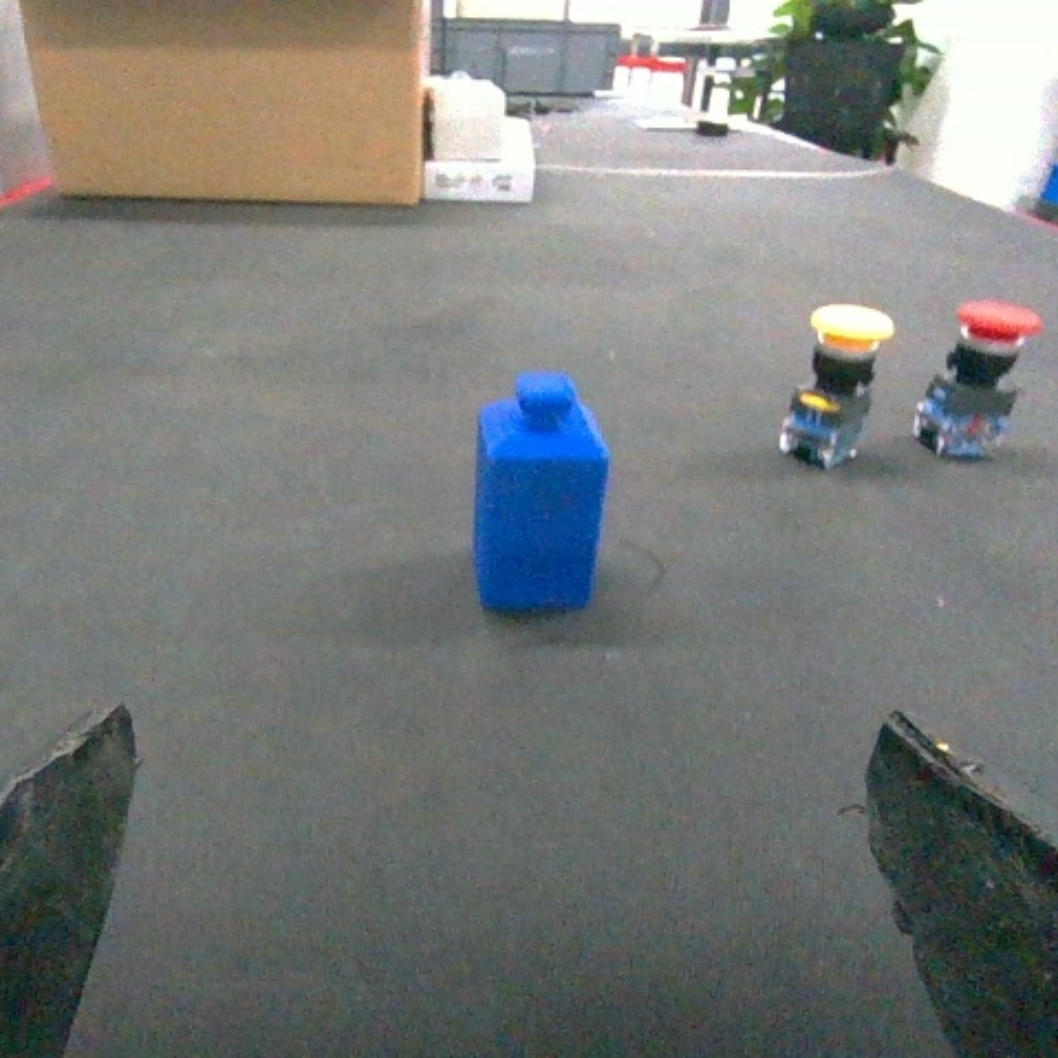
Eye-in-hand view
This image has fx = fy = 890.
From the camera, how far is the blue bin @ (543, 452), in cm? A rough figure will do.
34 cm
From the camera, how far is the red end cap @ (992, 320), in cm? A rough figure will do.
46 cm
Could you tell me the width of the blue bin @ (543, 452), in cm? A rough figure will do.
5 cm
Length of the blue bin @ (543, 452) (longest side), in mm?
96 mm
